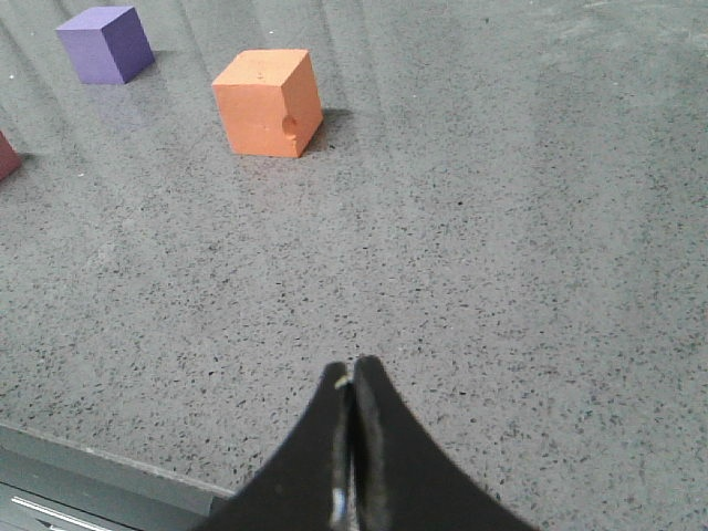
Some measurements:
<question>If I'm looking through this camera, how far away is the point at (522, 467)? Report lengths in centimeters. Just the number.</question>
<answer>21.6</answer>
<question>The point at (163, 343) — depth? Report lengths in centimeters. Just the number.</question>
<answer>29.8</answer>
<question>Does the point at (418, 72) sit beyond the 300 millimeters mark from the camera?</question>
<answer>yes</answer>
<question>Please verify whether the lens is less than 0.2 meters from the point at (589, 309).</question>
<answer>no</answer>
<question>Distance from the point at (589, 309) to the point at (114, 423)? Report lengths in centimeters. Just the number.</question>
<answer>23.8</answer>
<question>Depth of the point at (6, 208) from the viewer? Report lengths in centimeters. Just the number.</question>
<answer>43.6</answer>
